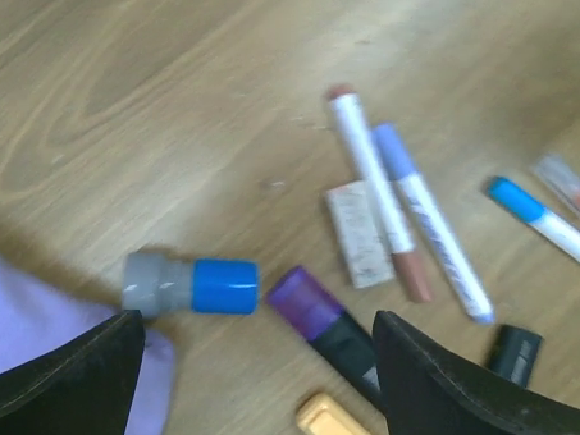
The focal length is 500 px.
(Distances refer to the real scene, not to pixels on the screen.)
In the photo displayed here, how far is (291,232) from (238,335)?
0.06 metres

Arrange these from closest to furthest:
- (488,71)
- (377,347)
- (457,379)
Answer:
(457,379) → (377,347) → (488,71)

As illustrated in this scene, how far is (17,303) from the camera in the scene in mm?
217

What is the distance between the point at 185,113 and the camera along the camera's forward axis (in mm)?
262

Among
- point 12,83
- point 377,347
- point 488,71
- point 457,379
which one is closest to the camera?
point 457,379

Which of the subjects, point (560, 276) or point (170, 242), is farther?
point (560, 276)

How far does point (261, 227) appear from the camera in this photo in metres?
0.27

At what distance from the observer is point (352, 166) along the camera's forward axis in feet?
0.89

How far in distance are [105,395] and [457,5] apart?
0.26 meters

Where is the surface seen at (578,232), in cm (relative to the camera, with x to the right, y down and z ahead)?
(15.8, 0.8, 27.7)

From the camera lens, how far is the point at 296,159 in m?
0.27

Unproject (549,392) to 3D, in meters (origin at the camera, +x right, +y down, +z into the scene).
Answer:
(0.152, 0.102, 0.287)

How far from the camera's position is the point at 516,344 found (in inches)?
10.68

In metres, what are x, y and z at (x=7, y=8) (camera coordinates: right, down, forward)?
(-0.140, -0.103, 0.251)

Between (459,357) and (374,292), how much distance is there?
172 millimetres

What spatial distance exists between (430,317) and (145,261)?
0.517ft

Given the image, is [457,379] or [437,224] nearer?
[457,379]

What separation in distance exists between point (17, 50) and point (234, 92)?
0.11 metres

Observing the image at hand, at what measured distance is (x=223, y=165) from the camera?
10.41 inches

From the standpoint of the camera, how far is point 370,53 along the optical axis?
270mm

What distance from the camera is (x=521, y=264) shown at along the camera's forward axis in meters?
0.28

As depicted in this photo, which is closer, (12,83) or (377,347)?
(377,347)

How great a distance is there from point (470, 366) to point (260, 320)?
18.1 cm
